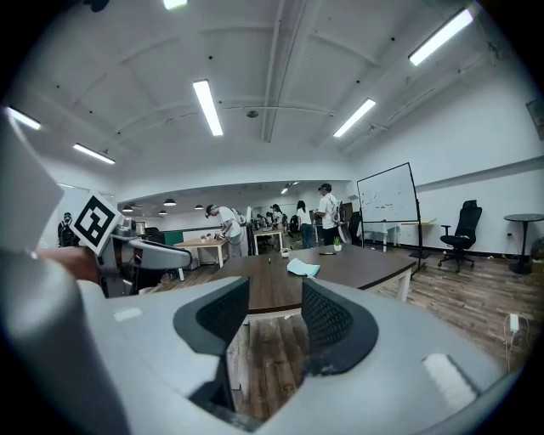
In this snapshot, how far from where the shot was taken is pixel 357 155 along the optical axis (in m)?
3.333

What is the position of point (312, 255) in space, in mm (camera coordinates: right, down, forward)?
(308, 326, 997)

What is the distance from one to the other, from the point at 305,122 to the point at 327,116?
1.822ft

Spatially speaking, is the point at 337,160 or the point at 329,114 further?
the point at 337,160

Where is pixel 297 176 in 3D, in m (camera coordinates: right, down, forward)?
(0.627, -1.089, 3.451)

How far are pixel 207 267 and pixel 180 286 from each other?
103.7 centimetres

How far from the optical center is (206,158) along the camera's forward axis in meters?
3.096

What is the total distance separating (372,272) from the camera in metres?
0.531

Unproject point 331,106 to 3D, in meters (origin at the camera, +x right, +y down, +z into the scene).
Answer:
(1.231, -2.375, 2.163)

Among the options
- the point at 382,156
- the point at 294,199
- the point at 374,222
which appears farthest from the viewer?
the point at 294,199

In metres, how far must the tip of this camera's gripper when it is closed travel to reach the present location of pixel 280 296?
0.474

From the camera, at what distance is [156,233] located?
2.007m

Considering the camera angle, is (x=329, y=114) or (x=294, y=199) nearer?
(x=329, y=114)

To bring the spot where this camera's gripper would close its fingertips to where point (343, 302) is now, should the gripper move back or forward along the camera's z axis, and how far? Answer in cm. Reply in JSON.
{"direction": "back", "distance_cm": 4.8}

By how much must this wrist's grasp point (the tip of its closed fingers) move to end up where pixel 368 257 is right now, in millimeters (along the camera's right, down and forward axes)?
(646, 231, 631)

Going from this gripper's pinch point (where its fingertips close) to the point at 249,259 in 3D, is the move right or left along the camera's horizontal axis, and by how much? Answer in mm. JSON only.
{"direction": "left", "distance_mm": 208}

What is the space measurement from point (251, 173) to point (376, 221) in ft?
10.051

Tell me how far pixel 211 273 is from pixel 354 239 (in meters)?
3.860

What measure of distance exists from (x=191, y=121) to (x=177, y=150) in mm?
1144

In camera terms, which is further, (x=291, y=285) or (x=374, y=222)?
(x=374, y=222)

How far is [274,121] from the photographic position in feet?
8.340

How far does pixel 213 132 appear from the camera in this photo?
6.576 ft

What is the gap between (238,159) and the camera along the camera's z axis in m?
3.237

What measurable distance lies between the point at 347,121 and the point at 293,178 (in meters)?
1.909

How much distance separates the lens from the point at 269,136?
3.134 meters

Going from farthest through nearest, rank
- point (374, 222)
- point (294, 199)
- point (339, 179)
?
point (294, 199)
point (339, 179)
point (374, 222)

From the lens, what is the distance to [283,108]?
6.082 feet
